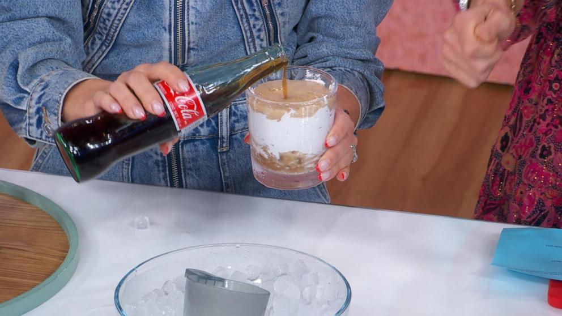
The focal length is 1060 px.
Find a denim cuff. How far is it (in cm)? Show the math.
Location: (50, 103)
Opposite edges: (29, 142), (69, 67)
Span in the image = √((69 − 29)² + (142 − 67)²) = 85 px
True span ≈ 9.1 cm
Depth = focal length × true span / span in the image = 1060 × 9.1 / 85 = 113.5 cm
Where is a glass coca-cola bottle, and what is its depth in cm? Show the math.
Location: (153, 131)
Opposite edges: (64, 161), (285, 54)
Span in the image = √((285 − 64)² + (161 − 54)²) = 246 px
True span ≈ 23.4 cm
Depth = focal length × true span / span in the image = 1060 × 23.4 / 246 = 100.8 cm
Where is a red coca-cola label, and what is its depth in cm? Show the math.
Location: (183, 105)
Opposite edges: (160, 81), (200, 123)
Span in the image = √((200 − 160)² + (123 − 81)²) = 58 px
True span ≈ 5.5 cm
Depth = focal length × true span / span in the image = 1060 × 5.5 / 58 = 100.5 cm
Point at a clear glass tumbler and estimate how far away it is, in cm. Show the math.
Location: (290, 126)
Opposite edges: (277, 188), (302, 67)
Span in the image = √((302 − 277)² + (188 − 67)²) = 124 px
True span ≈ 12.1 cm
Depth = focal length × true span / span in the image = 1060 × 12.1 / 124 = 103.4 cm
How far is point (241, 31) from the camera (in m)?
1.27
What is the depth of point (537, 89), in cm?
132.9
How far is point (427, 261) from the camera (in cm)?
108.5
